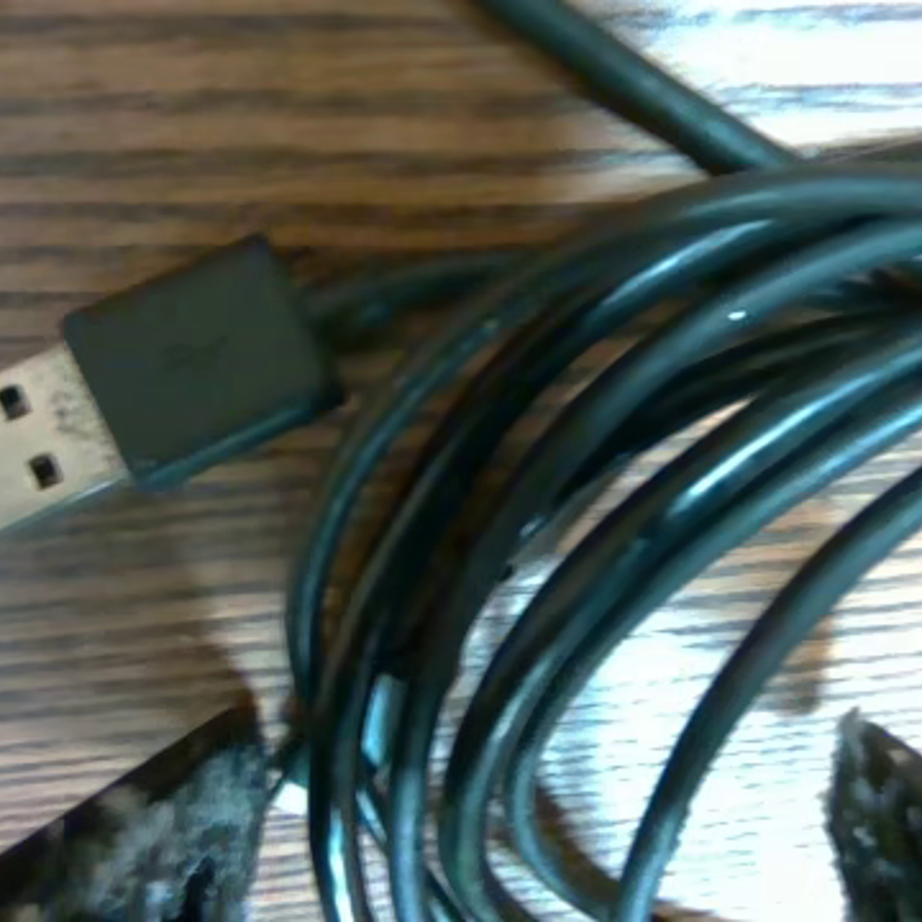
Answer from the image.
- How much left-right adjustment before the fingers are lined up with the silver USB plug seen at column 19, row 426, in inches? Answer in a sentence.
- The side-to-side move that centers the gripper on the silver USB plug seen at column 19, row 426 is 1.8 inches left.
